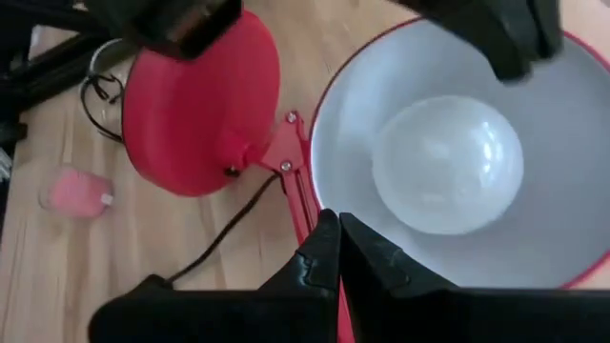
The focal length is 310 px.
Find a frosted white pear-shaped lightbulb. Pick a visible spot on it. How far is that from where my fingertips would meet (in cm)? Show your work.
Where the fingertips would meet: pixel (338, 225), depth ≈ 10.9 cm
Frosted white pear-shaped lightbulb: pixel (448, 153), depth ≈ 12.8 cm
Forward = object depth - fingertip depth = 12.8 - 10.9 = 1.9 cm
Right of the fingertips ≈ 4.7 cm
Down from the fingertips ≈ -2.6 cm
Total distance = √(forward² + right² + down²) = √(1.9² + 4.7² + (-2.6)²) = 5.7 cm
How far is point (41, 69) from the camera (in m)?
0.45
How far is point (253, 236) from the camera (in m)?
0.28
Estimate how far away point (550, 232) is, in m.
0.12
